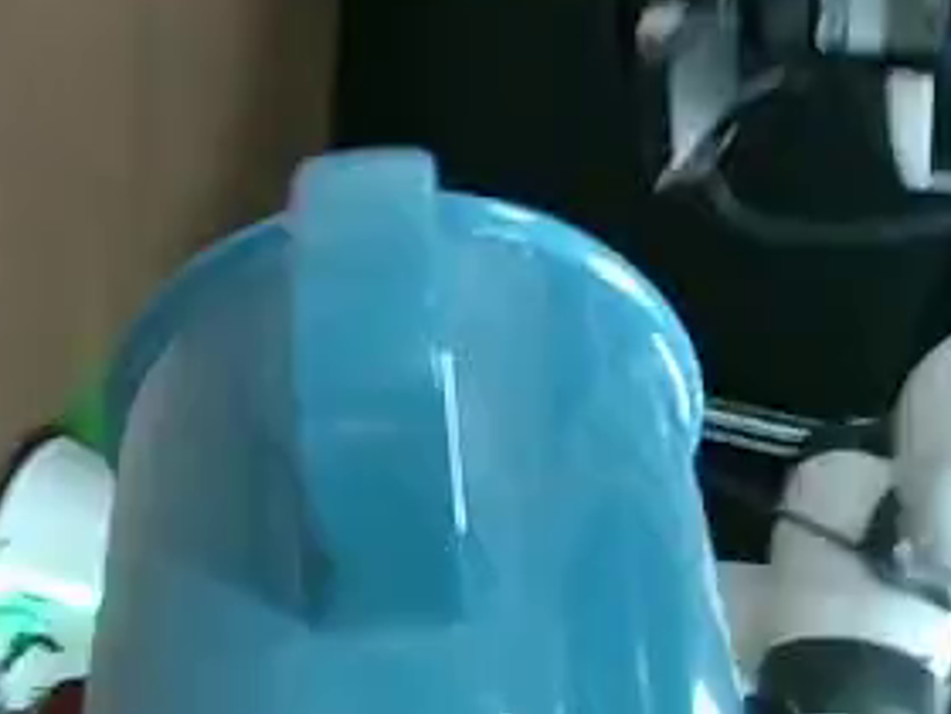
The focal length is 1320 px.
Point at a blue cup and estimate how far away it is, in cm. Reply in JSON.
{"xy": [399, 623], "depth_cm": 11.3}
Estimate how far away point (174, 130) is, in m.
1.141
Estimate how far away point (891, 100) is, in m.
0.341
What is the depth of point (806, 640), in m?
0.640
